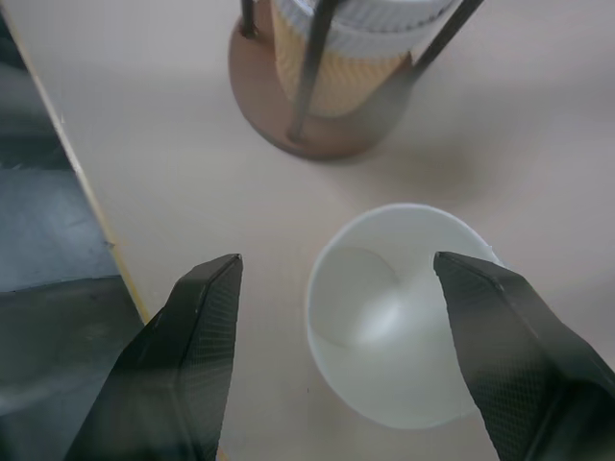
[INFO] distance between the spot at pixel (506, 423) and the loose paper cup located at (398, 321): 14.0 cm
[INFO] the spot at pixel (528, 351) distance from lens: 6.4 cm
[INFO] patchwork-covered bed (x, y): not in this picture
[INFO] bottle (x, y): not in this picture
